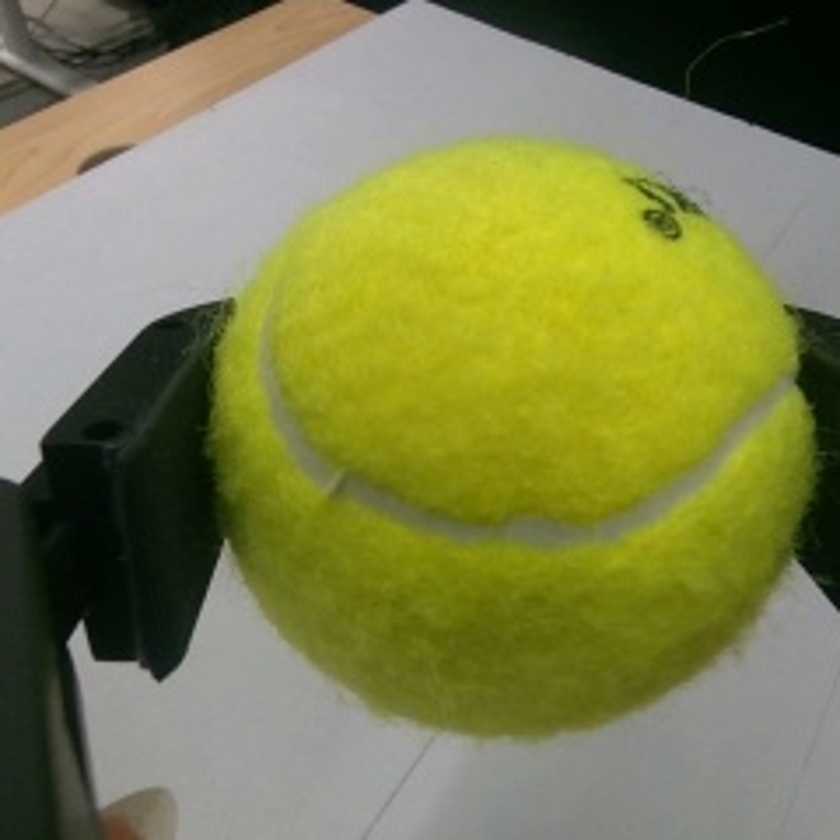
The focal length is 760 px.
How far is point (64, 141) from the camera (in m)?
0.436
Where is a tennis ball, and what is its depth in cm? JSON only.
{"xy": [509, 442], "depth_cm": 7.4}
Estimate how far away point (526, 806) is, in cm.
20.8
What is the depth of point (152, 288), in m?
0.330
